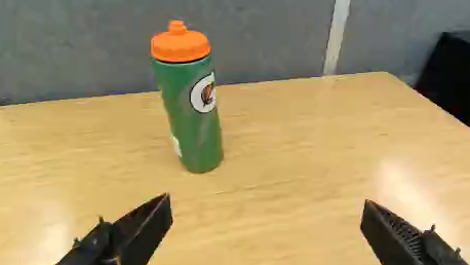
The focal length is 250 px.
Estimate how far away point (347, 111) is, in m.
0.55
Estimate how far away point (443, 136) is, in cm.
49.3
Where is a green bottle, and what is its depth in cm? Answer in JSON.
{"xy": [182, 64], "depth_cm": 28.3}
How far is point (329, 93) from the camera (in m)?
0.62
